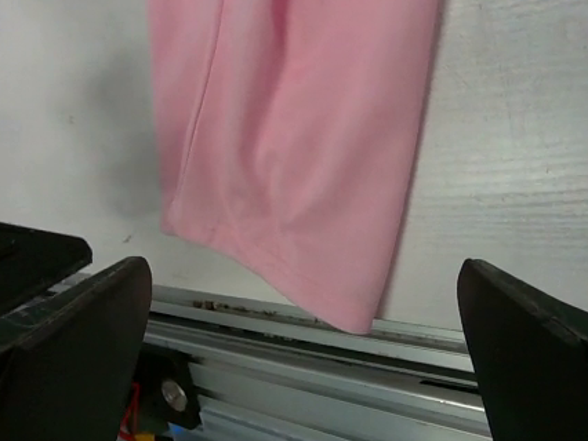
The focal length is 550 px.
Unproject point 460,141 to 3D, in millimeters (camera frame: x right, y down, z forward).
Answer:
(74, -35, 239)

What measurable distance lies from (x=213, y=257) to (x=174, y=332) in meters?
0.11

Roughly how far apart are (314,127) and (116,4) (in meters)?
0.17

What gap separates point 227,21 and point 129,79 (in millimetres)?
106

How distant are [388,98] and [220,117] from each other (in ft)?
0.38

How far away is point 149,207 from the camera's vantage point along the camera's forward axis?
406mm

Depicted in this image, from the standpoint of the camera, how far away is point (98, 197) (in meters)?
0.45

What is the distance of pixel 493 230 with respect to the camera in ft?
0.80

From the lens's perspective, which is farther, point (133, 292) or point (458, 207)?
point (458, 207)

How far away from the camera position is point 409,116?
24.9 centimetres

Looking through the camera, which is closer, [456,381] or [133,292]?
[133,292]

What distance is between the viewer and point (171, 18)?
1.071 ft

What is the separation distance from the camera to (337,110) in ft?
0.90

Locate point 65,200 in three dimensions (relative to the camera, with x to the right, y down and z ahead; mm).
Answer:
(-203, -18, 486)

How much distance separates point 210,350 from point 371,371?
0.454 feet

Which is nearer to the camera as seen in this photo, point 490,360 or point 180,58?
point 490,360

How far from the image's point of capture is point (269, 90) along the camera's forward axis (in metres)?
0.30

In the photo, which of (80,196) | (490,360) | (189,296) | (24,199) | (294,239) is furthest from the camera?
(24,199)

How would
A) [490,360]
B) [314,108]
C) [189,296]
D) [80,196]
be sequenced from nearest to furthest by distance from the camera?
[490,360] → [314,108] → [189,296] → [80,196]

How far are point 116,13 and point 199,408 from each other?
31.3 centimetres

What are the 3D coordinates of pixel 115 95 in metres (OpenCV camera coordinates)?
(-0.128, -0.090, 0.388)

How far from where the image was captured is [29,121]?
0.48m

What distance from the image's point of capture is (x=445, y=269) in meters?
0.27
